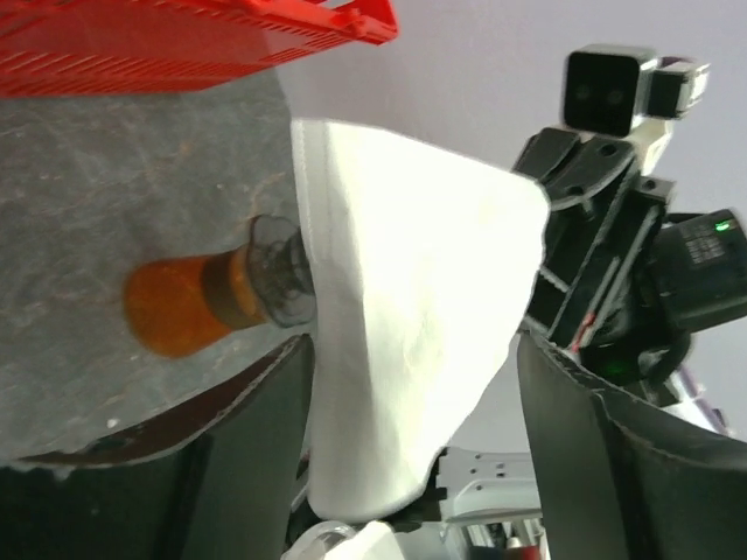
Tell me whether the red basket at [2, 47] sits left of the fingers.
yep
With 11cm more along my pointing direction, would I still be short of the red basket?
yep
